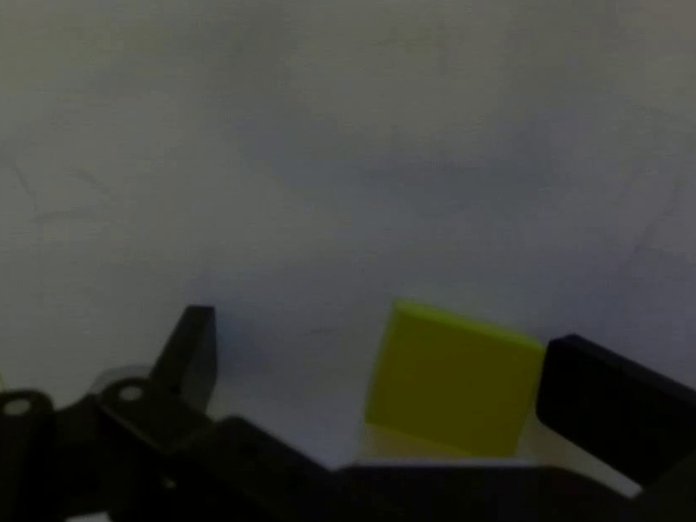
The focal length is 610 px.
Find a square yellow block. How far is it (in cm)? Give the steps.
Pixel: (459, 379)
Edges: (376, 361), (532, 405)
Apparent size = √((532 - 376)² + (405 - 361)²) = 162 px
Actual size ≈ 3.5 cm
Depth = focal length · actual size / apparent size = 610 · 3.5 / 162 = 13.2 cm
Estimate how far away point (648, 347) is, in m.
0.141
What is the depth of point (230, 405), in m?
0.157
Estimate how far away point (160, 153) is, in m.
0.155
